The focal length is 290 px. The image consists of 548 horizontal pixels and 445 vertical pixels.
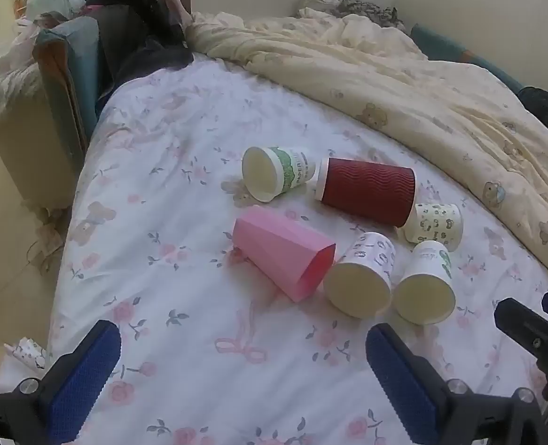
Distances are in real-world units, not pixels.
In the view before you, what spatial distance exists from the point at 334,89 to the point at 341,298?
47.3 centimetres

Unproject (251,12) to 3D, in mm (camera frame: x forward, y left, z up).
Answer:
(1184, 81, 1068)

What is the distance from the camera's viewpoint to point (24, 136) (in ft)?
1.761

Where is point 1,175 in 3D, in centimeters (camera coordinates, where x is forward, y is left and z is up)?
(99.4, 140.5, 28.4)

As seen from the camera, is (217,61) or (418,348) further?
(217,61)

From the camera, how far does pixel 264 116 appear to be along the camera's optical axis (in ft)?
1.752

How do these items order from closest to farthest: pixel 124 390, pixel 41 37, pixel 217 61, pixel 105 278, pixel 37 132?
pixel 124 390, pixel 105 278, pixel 41 37, pixel 37 132, pixel 217 61

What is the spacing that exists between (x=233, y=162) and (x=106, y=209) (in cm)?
19.7

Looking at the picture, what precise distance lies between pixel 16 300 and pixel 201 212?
859mm

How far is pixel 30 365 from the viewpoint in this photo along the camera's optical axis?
394 mm

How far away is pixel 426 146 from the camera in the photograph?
19.50 inches

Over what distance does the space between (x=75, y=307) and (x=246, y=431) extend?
7.44 inches

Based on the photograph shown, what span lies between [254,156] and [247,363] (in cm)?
24.6

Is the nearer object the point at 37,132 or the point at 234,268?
the point at 234,268

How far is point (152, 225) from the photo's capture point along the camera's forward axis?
0.308 meters

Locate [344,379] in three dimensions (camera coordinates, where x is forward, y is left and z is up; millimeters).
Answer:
(235, -69, -143)

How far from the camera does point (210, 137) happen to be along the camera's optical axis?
44.8 centimetres

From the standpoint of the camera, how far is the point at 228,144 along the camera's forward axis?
1.475 ft

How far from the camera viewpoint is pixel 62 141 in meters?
0.437

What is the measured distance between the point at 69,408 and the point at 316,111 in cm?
62.6

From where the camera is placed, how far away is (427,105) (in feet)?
1.840

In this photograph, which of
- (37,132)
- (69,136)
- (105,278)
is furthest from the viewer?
(37,132)

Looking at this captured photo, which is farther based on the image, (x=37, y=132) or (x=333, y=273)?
(x=37, y=132)
